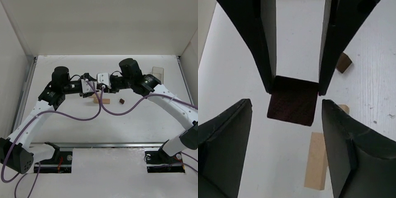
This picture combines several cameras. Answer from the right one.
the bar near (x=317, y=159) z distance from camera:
32.4 cm
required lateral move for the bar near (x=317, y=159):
Right
